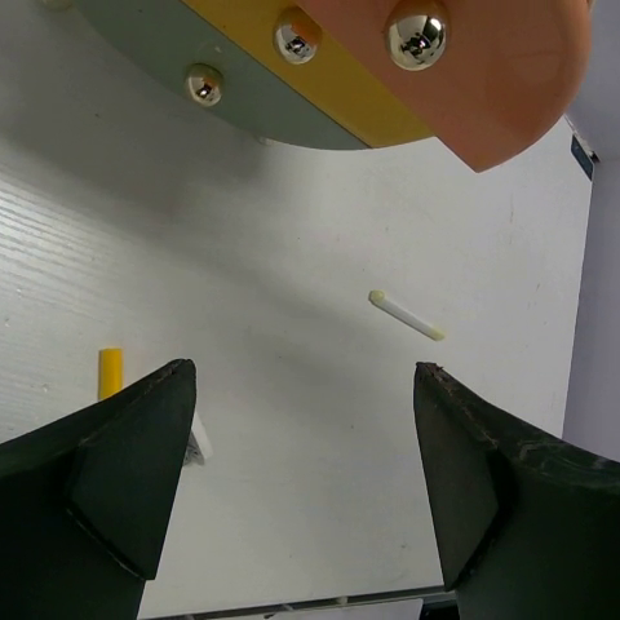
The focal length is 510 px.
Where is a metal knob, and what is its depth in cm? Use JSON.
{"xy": [203, 83], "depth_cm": 28.1}
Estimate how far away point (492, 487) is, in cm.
8.0
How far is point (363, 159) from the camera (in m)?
0.469
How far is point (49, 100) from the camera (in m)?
0.285
